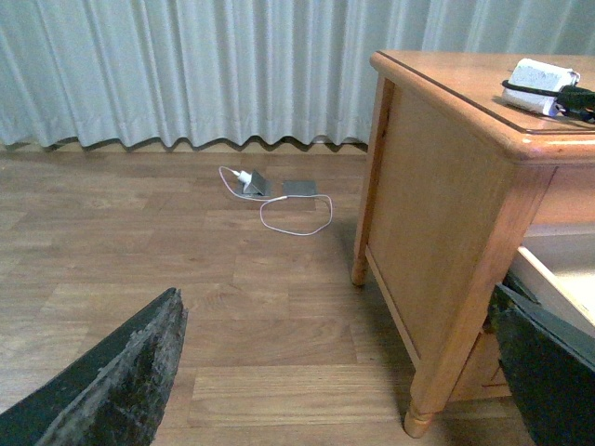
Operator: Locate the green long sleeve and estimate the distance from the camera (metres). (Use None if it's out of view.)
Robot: None
Operator: Please tell me the depth of the table at column 438, row 195 as seen from the camera. Report lengths in metres. (Use None if it's out of view.)
Robot: 0.474 m
Operator: What depth does the camera see pixel column 184, row 137 at? Report lengths in metres.
Robot: 1.687 m
Operator: Is pixel column 420, row 218 set back farther from the camera than the charger at column 537, row 75? Yes or no? (Use None if it's out of view.)
Robot: yes
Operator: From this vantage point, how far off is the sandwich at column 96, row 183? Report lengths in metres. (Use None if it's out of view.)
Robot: None
